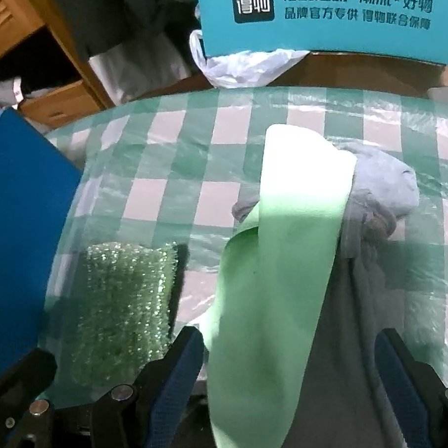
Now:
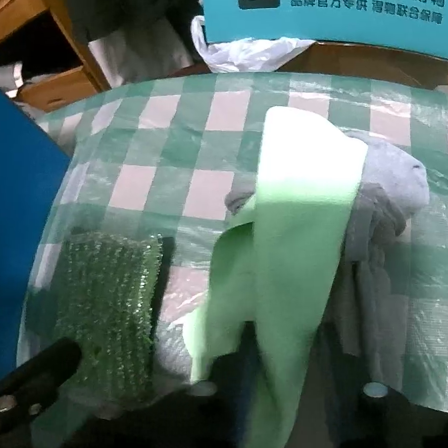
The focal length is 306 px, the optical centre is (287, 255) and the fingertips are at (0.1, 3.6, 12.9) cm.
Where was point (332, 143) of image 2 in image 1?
[325, 158]
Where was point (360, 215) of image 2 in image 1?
[352, 218]
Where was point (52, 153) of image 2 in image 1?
[64, 168]
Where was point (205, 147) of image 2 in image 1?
[212, 160]
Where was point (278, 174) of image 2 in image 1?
[278, 189]
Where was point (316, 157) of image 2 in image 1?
[315, 170]
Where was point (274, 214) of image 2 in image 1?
[275, 224]
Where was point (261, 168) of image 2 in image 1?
[262, 181]
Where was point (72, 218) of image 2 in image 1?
[88, 229]
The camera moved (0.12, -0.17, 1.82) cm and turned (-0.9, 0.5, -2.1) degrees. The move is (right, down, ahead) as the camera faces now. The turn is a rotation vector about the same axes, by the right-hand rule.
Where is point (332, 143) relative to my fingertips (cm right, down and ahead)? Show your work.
Match in image 1: (325, 158)
Lens distortion: small
With the camera's turn undone = (325, 158) rotated by (0.9, -0.5, 2.1) degrees = (326, 154)
Parallax in y = 154 − 143 = 11 px
Pixels from centre = 154 − 255 = -101 px
Depth = (focal length × move down − pixels from centre × move ahead) / parallax = (306 × (-0.17) − (-101) × 1.82) / 11 = (-52.02 − (-183.82)) / 11 = 131.8 / 11 = 12.0 cm
Right of the camera ≈ 1.9 cm
Down from the camera ≈ -4.7 cm
From the fingertips = (right, down, depth) − fingertips = (1.9, -4.7, 12.0) − (0.1, 3.6, 12.9) = (1.8, -8.3, -0.9) cm
Between the fingers? no
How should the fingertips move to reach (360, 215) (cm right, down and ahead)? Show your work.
Match in image 1: (352, 218)
Lens distortion: small
With the camera's turn undone = (352, 218) rotated by (0.9, -0.5, 2.1) degrees = (351, 216)
Parallax in x = 351 − 360 = -9 px, too small to triangulate
Depth by eye ≈ 11.7 cm
Right of the camera = (x − centre x) × depth / focal length = (360 − 287) × 11.7 / 306 = 2.8 cm
Down from the camera = (y − centre y) × depth / focal length = (215 − 255) × 11.7 / 306 = -1.5 cm
From the fingertips = (right, down, depth) − fingertips = (2.8, -1.5, 11.7) − (0.1, 3.6, 12.9) = (2.7, -5.1, -1.2) cm
Between the fingers? no
